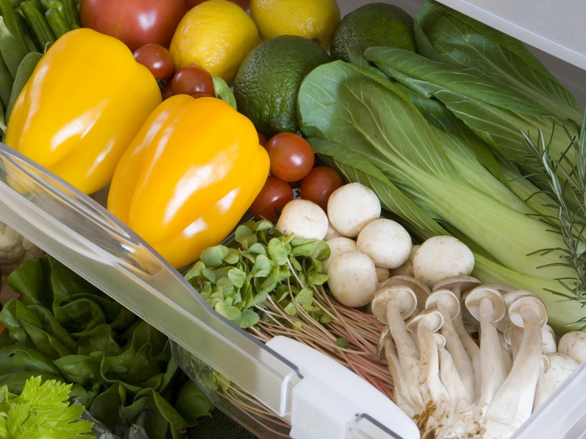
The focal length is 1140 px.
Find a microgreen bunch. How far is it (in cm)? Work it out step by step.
Pixel: (287, 296)
Endpoints: (212, 246), (391, 382)
Size in the image = √((391 − 212)² + (382 − 246)²) = 225 px
Physical size ≈ 13.0 cm
Depth = focal length × physical size ÷ size in the image = 1140 × 13.0 ÷ 225 = 65.9 cm
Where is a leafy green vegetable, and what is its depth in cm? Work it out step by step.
Pixel: (428, 176)
Endpoints: (308, 77), (580, 308)
Size in the image = √((580 − 308)² + (308 − 77)²) = 357 px
Physical size ≈ 21.8 cm
Depth = focal length × physical size ÷ size in the image = 1140 × 21.8 ÷ 357 = 69.6 cm
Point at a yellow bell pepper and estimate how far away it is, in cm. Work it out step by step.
Pixel: (189, 176)
Endpoints: (147, 241), (232, 108)
Size in the image = √((232 − 147)² + (241 − 108)²) = 158 px
Physical size ≈ 9.3 cm
Depth = focal length × physical size ÷ size in the image = 1140 × 9.3 ÷ 158 = 67.1 cm
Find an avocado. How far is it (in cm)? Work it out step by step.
Pixel: (275, 82)
Endpoints: (253, 124), (297, 36)
Size in the image = √((297 − 253)² + (124 − 36)²) = 98 px
Physical size ≈ 6.4 cm
Depth = focal length × physical size ÷ size in the image = 1140 × 6.4 ÷ 98 = 74.4 cm
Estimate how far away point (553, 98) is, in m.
0.70
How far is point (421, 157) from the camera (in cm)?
69.4
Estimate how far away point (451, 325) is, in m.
0.61
